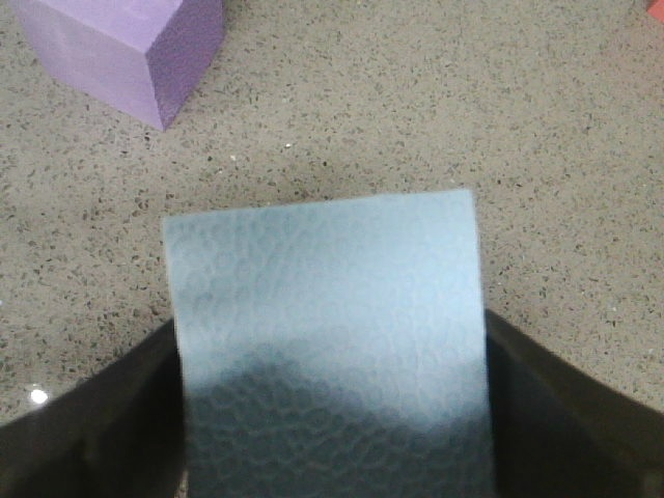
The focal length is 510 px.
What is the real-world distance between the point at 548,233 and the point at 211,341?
0.220 m

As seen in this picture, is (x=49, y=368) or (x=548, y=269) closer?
(x=49, y=368)

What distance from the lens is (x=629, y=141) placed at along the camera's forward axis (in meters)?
0.293

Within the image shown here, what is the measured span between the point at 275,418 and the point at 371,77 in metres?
0.216

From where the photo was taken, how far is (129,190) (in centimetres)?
22.7

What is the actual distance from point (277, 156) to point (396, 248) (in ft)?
0.536

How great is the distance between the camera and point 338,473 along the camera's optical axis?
89 mm

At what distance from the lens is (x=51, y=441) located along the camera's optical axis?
6.5cm

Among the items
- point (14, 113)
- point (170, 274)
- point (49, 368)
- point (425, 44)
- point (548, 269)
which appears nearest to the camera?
point (170, 274)

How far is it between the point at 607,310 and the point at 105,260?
23.9cm

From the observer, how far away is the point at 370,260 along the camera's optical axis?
91 mm

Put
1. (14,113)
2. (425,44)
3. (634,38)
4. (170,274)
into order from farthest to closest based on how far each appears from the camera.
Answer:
(634,38) > (425,44) > (14,113) > (170,274)

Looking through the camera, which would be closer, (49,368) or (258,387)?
(258,387)

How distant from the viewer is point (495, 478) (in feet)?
0.300

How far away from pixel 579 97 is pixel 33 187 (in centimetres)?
28.6

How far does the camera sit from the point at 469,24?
296 millimetres

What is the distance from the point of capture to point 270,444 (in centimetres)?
8.9

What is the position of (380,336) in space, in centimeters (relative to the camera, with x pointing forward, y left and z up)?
(9.1, -0.8, -2.0)

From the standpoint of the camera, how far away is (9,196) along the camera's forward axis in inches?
8.49

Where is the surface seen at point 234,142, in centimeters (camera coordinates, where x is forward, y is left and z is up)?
(24.4, 4.7, 4.0)

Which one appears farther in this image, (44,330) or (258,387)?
(44,330)

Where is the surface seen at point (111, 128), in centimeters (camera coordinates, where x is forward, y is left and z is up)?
(23.4, 10.1, 4.5)

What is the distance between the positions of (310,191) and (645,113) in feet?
0.687
